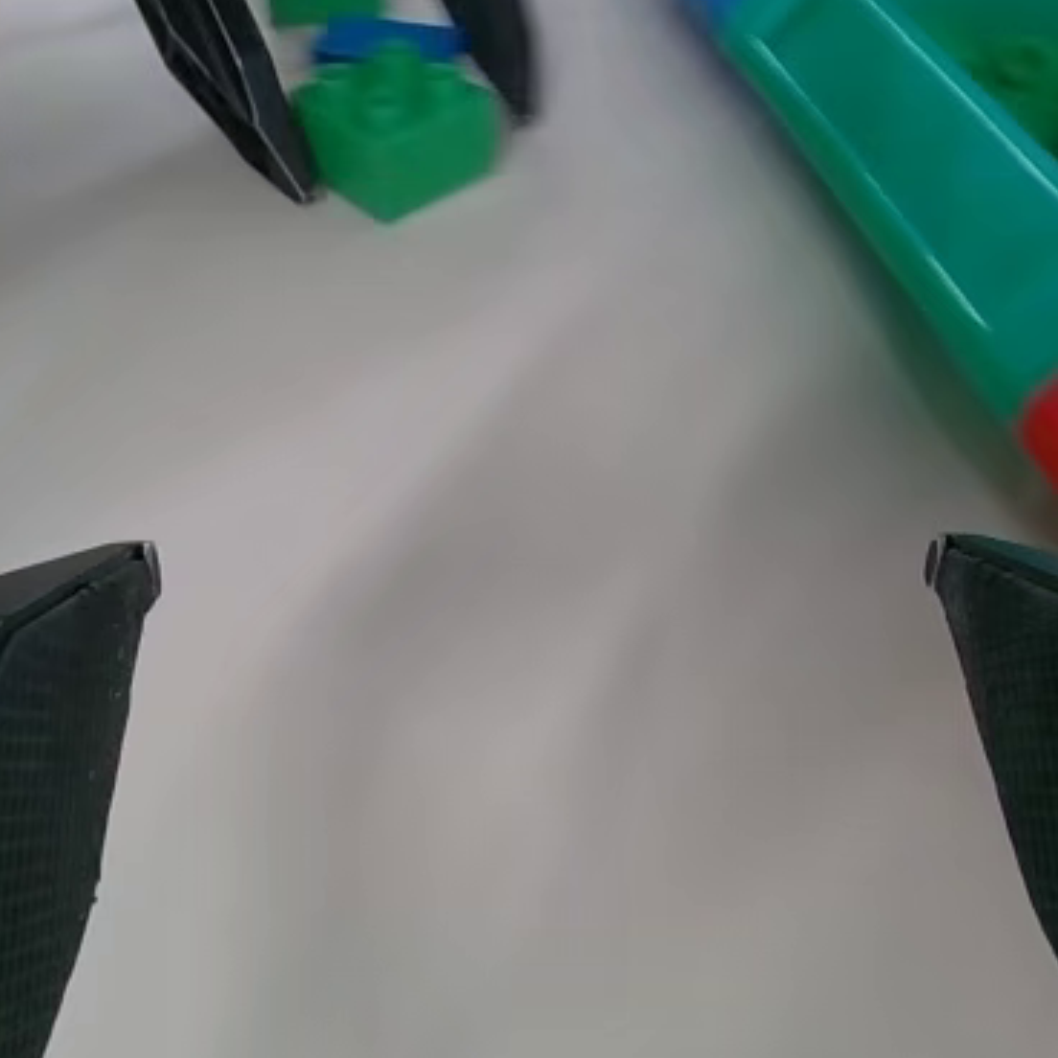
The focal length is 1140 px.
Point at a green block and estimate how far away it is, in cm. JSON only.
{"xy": [401, 127], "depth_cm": 23.3}
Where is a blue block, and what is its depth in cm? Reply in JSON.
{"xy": [355, 35], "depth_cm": 26.3}
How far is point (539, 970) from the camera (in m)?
0.137
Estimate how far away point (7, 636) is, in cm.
7.4
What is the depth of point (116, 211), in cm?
24.8
